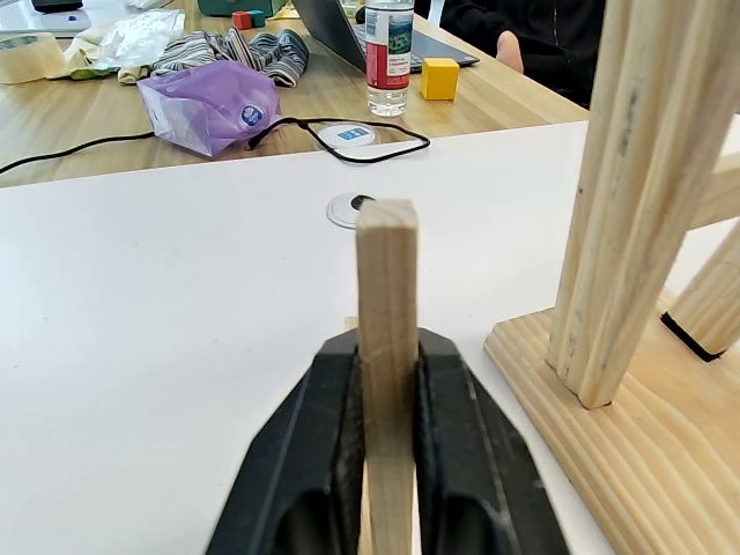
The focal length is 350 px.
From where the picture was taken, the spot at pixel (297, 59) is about 0.665 metres away.
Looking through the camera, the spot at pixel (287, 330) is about 0.247 metres away.
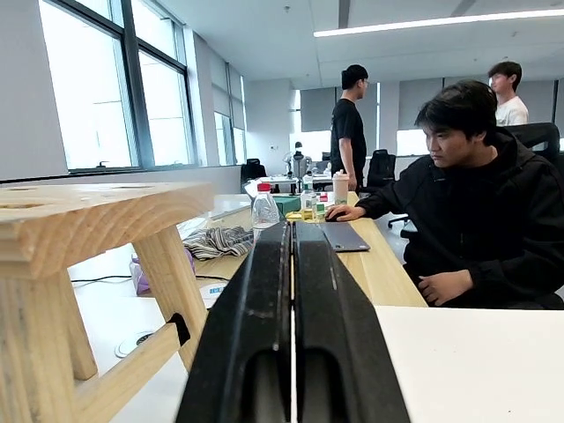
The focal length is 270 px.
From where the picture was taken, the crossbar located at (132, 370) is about 0.195 metres away.
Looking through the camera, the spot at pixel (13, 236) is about 0.102 metres away.
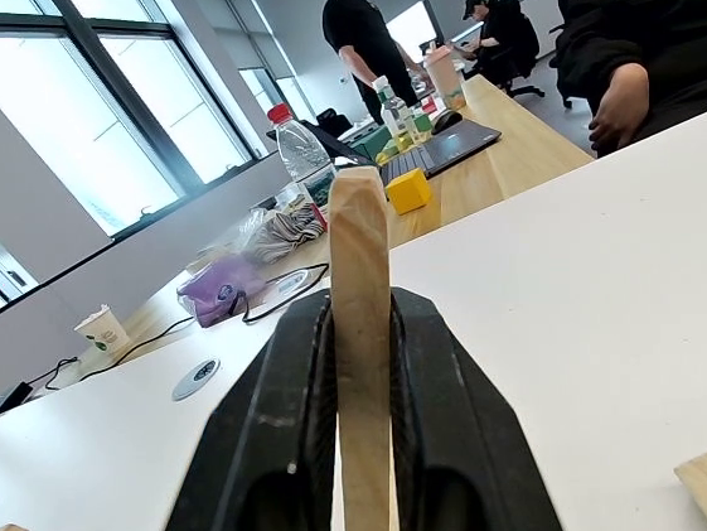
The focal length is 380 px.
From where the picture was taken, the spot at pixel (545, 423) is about 0.167 metres away.
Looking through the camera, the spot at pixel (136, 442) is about 0.365 metres away.
